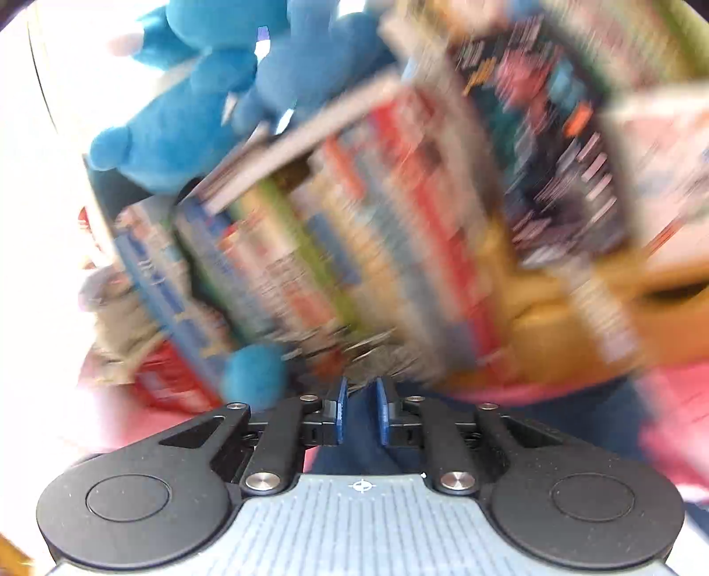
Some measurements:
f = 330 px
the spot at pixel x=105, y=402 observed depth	52 cm.
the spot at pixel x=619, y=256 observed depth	15 cm.
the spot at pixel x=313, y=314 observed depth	30 cm.
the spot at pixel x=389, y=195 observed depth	21 cm.
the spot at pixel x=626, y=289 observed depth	14 cm.
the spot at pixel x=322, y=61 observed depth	18 cm.
